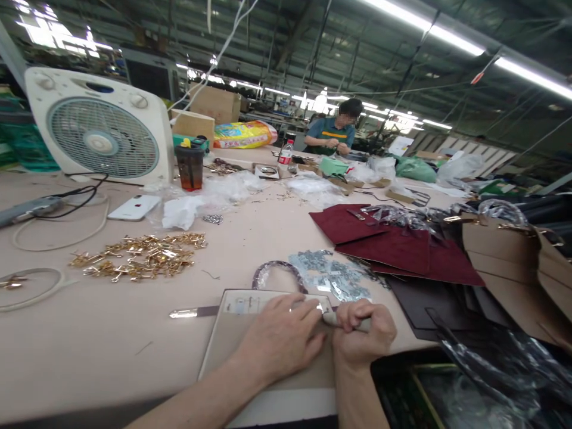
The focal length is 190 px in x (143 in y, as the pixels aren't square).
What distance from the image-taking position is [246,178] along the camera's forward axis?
2.757 ft

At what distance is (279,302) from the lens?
325 millimetres

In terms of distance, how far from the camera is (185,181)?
650 millimetres

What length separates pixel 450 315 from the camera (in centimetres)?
42.1

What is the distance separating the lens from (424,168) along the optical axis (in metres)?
1.730

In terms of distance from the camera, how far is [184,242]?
1.484 ft

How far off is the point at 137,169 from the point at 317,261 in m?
0.677

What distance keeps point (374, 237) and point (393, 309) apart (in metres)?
0.249

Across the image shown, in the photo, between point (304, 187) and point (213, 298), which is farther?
point (304, 187)

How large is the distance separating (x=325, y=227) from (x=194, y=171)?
0.520m

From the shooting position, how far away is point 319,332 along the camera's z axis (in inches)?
12.54

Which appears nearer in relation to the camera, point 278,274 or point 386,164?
point 278,274

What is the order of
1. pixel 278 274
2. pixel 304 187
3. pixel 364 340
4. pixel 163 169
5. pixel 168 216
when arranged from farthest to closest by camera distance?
pixel 304 187 → pixel 163 169 → pixel 168 216 → pixel 278 274 → pixel 364 340

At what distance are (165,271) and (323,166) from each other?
3.327 ft

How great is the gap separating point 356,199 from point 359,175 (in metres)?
0.355

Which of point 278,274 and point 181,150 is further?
point 181,150

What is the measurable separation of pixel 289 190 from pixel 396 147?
203.6cm

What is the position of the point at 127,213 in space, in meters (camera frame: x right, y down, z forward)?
(-0.425, -0.004, 0.498)

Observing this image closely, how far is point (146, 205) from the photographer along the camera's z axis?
1.732ft

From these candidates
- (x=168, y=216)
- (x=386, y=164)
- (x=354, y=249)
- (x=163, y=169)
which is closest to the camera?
(x=168, y=216)

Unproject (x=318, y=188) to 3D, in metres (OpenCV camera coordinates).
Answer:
(0.157, -0.171, 0.905)

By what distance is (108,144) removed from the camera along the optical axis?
1.686 feet

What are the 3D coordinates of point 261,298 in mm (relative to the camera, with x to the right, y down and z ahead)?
(-44, 204, 343)
